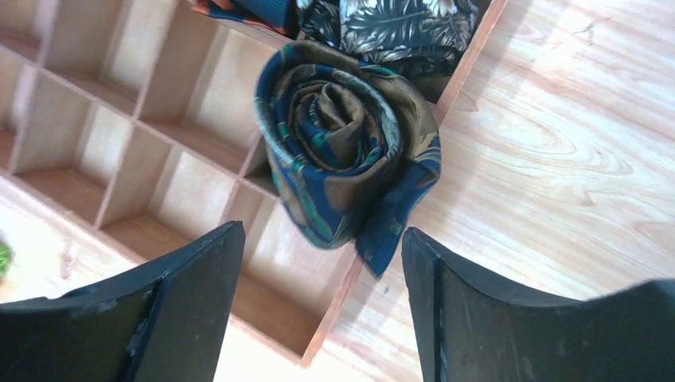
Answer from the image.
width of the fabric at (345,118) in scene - 8.4 cm
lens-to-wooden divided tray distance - 22.3 cm
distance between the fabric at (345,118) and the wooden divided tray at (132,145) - 15.1 cm
